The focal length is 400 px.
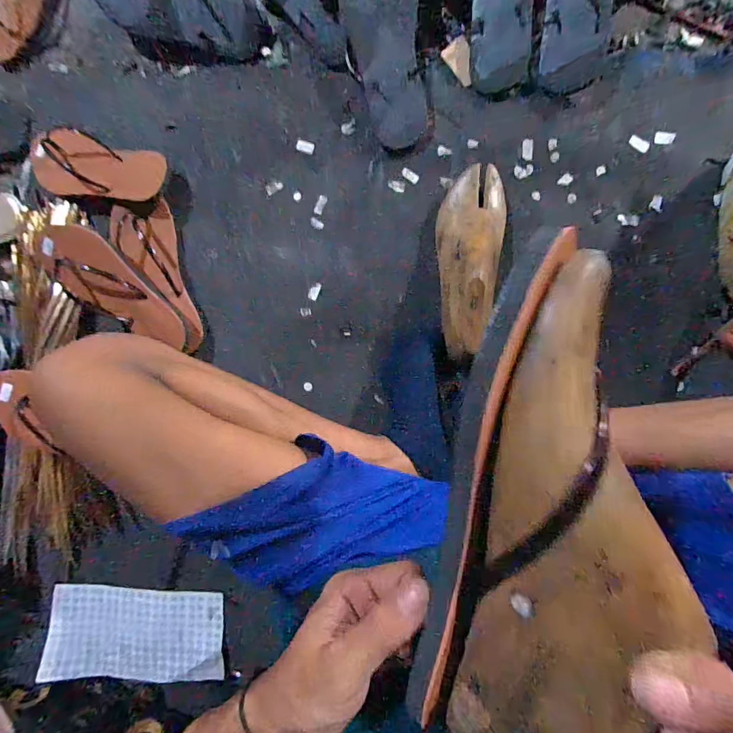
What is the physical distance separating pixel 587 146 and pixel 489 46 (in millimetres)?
170

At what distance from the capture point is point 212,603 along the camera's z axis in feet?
1.933

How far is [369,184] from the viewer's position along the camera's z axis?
0.535 m

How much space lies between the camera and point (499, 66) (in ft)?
1.609

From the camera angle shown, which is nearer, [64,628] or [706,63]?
[706,63]

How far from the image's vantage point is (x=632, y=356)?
0.516m

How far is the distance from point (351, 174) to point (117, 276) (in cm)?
33.9

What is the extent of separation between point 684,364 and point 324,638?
51.7 centimetres

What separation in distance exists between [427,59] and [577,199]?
258 mm

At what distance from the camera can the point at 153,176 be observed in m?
0.538

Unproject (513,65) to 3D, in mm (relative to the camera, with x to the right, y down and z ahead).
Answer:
(179, -365, 488)

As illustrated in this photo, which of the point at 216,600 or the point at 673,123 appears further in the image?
the point at 216,600

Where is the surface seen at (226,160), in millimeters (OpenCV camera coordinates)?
(-190, -280, 546)

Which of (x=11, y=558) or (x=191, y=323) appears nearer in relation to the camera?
(x=191, y=323)

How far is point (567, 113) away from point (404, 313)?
0.311m

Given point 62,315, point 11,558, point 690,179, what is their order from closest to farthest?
point 690,179 → point 62,315 → point 11,558

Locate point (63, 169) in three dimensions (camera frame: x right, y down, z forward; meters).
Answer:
(-0.402, -0.261, 0.534)

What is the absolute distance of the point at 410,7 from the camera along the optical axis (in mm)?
494

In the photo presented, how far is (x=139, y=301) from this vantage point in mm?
545

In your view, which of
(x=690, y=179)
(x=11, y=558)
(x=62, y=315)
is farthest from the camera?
(x=11, y=558)

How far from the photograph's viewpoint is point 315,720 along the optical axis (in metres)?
0.202

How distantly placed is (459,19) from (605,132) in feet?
0.741

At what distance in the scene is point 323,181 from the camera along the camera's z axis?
0.545m
